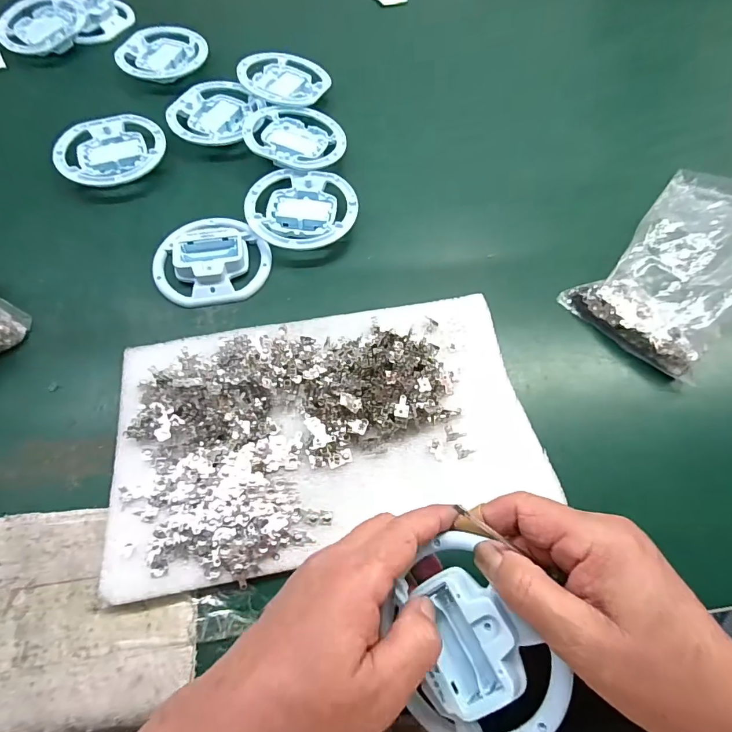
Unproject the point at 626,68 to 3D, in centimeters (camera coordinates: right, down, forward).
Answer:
(40.4, -46.2, 66.8)

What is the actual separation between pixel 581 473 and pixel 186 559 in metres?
0.287

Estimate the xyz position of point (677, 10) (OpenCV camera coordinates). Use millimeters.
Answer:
(528, -602, 729)

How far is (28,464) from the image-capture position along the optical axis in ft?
1.022

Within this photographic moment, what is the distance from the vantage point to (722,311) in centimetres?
35.6

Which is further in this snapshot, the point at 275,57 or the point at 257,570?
the point at 275,57

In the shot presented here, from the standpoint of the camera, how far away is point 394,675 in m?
0.188

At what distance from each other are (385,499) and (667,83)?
76.7cm

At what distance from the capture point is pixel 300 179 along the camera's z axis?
1.440ft

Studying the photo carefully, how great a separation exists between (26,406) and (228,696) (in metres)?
0.280

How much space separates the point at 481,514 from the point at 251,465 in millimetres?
160

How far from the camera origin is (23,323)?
36.5 cm

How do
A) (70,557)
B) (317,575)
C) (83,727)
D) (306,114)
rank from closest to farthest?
(317,575) → (83,727) → (70,557) → (306,114)

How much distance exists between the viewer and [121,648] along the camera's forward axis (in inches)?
10.28

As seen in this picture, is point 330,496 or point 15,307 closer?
point 330,496

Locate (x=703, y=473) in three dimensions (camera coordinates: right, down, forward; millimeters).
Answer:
(267, 85, 340)

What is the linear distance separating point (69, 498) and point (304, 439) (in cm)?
17.3

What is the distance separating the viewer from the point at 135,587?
10.48 inches

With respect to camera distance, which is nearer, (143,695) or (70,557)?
(143,695)

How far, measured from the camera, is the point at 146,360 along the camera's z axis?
0.344 m

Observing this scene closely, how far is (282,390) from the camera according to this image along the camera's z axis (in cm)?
33.2

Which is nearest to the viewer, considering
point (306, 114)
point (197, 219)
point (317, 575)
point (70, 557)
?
point (317, 575)
